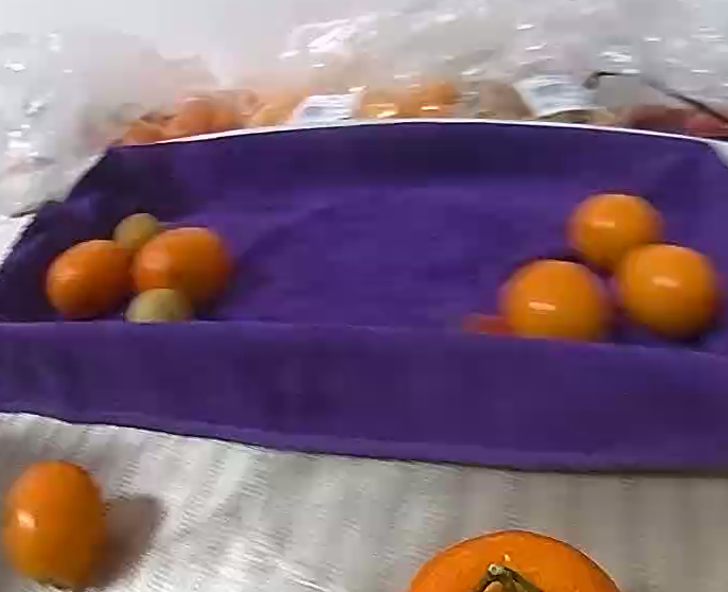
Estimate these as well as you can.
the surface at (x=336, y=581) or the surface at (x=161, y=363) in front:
The surface at (x=336, y=581)
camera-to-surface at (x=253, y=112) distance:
497 mm
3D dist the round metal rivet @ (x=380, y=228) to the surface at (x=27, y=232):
Not found
